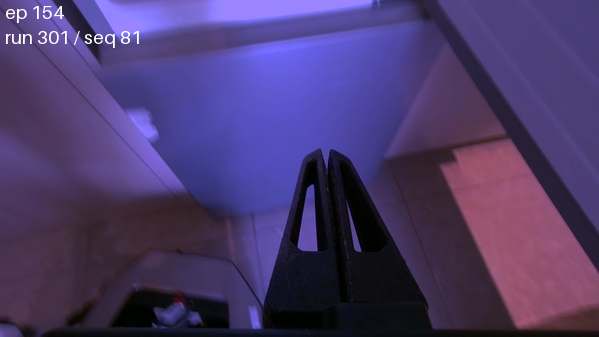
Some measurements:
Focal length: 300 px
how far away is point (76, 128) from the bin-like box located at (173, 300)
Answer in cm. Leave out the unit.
52.0

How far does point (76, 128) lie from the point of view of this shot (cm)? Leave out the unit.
67.6

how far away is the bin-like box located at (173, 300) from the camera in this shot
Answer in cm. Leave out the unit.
85.4

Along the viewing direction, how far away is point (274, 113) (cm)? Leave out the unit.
65.0

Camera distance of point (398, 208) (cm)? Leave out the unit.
117.7

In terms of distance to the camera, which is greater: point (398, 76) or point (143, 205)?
point (143, 205)

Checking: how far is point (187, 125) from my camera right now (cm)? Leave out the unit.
62.2

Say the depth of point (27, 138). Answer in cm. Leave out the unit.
67.0

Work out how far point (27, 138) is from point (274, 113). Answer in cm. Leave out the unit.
55.9

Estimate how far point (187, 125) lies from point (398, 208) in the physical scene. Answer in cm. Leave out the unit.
86.5

